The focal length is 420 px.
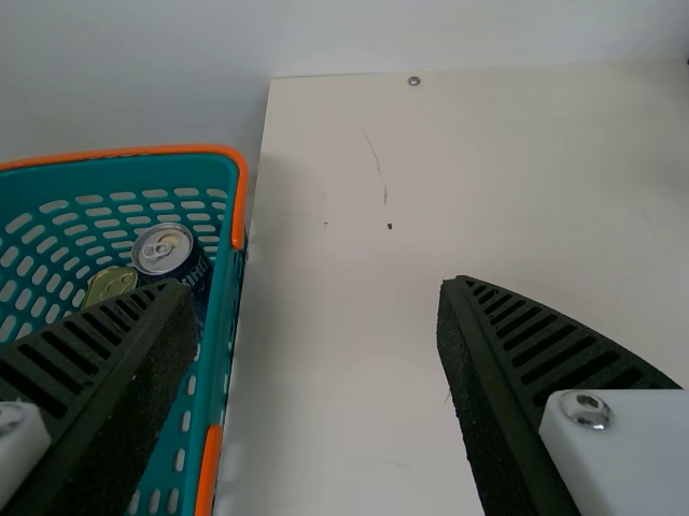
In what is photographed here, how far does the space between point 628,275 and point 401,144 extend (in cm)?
23.9

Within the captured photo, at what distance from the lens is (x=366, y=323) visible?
0.337 m

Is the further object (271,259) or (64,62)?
(64,62)

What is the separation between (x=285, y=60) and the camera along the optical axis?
48.7 cm

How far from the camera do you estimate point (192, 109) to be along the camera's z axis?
0.542m

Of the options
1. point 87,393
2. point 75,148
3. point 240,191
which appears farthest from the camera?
point 75,148

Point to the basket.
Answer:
[221, 323]

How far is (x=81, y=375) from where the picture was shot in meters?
0.080

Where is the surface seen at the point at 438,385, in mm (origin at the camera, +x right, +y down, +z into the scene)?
(69, 99, 308)

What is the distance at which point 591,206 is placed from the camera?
38.3 centimetres

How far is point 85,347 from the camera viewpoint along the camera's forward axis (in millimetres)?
87

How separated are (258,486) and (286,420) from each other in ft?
0.147

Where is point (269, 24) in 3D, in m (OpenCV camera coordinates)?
(-0.081, -0.247, 0.452)

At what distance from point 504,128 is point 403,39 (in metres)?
0.151

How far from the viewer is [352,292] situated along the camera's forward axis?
13.85 inches

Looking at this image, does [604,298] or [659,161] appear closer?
[604,298]

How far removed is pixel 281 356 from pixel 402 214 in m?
0.168

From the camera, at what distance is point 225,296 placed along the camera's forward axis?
293 millimetres
